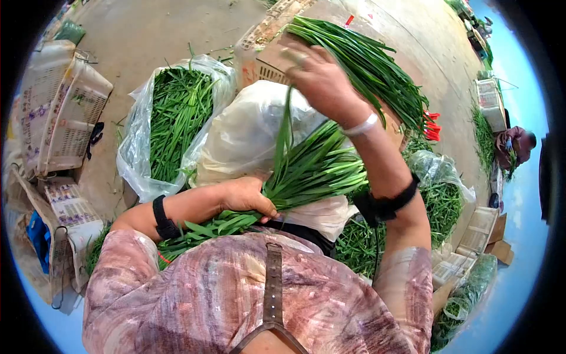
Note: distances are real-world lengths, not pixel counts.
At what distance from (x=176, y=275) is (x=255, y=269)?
3.64 inches

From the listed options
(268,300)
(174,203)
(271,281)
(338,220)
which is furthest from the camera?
(338,220)

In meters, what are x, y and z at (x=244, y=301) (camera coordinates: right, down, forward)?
(-0.035, 0.128, 0.156)

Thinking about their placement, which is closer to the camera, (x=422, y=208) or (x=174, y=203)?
(x=422, y=208)

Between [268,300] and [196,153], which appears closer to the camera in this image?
[268,300]

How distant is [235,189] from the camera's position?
0.272m

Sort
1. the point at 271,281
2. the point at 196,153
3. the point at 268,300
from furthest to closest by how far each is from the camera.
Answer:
the point at 196,153
the point at 271,281
the point at 268,300

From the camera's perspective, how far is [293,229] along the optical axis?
0.374 meters

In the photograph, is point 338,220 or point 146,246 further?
point 338,220

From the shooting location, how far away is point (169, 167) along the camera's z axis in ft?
1.848

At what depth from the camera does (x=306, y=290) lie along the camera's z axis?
181mm

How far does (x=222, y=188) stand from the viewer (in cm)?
27.3

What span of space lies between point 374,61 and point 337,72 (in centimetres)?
27.8

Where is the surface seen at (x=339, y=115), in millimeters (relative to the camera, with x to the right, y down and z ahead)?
(84, -86, 225)

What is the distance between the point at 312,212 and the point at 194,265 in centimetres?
24.5

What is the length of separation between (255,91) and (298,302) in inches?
14.08

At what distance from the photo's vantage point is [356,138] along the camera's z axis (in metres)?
0.229

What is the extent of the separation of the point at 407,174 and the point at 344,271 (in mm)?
162

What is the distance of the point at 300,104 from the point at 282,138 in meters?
0.093

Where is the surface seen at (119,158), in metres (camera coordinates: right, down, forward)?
(-0.492, -0.062, 0.397)

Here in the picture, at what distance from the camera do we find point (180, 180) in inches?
17.72

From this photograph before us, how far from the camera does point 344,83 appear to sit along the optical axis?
22.1cm

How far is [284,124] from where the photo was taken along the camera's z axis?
27.5cm
